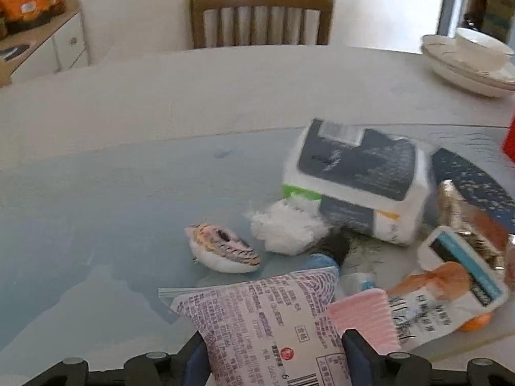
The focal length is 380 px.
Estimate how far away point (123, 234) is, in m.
0.32
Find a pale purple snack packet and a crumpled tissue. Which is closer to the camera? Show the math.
Pale purple snack packet: pixel (277, 339), depth: about 13.7 cm
Crumpled tissue: pixel (287, 228), depth: about 28.2 cm
Comparison: 13.7 < 28.2
Closer: pale purple snack packet
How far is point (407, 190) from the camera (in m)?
0.28
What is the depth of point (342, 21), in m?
1.19
